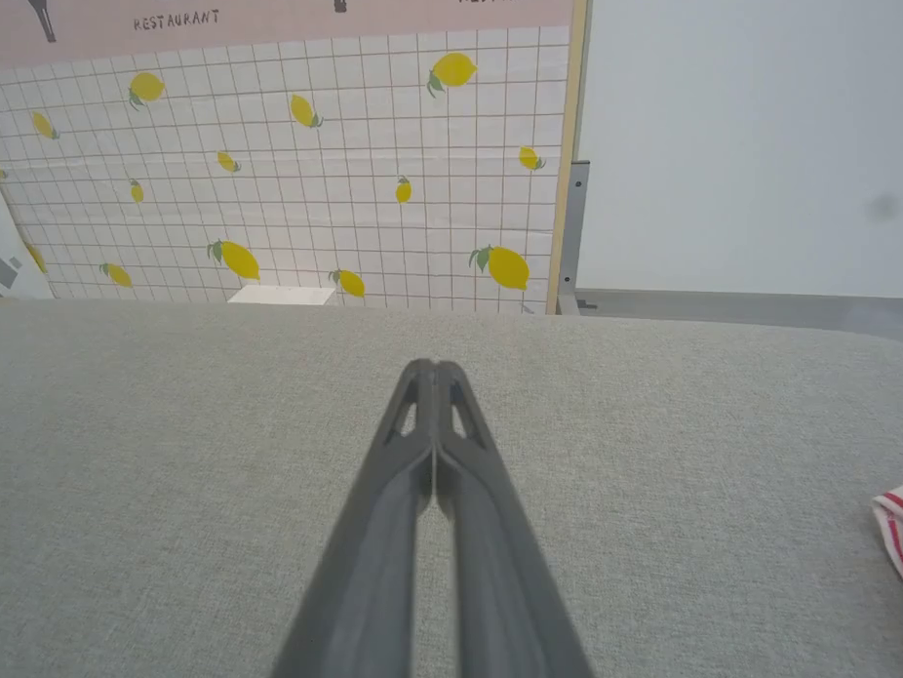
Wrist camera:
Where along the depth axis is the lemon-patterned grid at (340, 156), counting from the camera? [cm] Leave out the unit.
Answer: 92.4
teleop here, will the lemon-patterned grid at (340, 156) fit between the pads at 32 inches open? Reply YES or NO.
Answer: YES
